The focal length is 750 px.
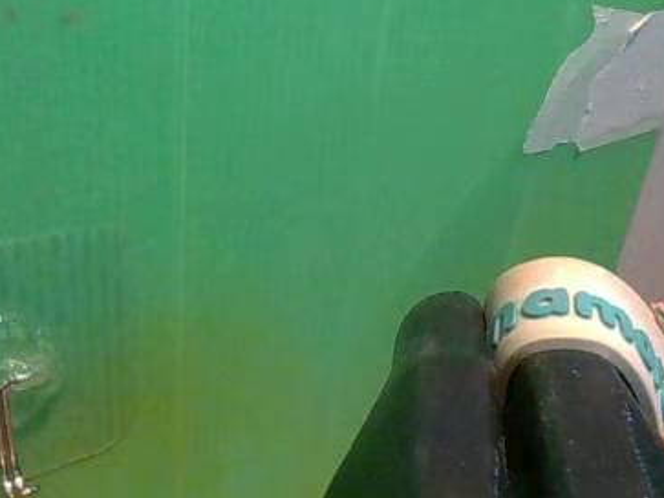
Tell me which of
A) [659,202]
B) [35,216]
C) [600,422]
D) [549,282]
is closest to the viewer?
[600,422]

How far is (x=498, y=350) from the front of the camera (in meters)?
0.081

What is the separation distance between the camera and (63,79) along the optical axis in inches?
5.65

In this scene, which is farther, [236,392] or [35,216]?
[236,392]

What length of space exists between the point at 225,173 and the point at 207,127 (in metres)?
0.012

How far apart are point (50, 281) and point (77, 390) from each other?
0.030 m

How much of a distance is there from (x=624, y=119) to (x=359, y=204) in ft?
0.428

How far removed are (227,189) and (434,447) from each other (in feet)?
0.400

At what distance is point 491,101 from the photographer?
0.721ft

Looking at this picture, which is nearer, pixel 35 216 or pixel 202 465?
pixel 35 216

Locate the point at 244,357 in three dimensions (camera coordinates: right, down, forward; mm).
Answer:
(-23, 29, 202)

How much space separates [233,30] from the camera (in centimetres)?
15.9

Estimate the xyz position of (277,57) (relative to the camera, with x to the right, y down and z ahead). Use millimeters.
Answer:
(-12, -42, 168)

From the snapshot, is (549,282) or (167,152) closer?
(549,282)

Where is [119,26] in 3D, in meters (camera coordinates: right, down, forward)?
(-0.039, -0.041, 0.145)

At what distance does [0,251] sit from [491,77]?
0.136m

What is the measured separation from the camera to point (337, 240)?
205mm

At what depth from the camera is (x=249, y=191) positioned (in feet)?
0.590

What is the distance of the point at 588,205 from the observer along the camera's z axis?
0.285 metres

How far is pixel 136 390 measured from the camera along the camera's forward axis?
18.4 centimetres

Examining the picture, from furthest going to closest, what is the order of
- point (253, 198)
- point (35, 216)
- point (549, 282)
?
point (253, 198) > point (35, 216) > point (549, 282)

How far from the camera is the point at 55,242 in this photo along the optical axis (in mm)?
157

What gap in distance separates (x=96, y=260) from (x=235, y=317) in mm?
42
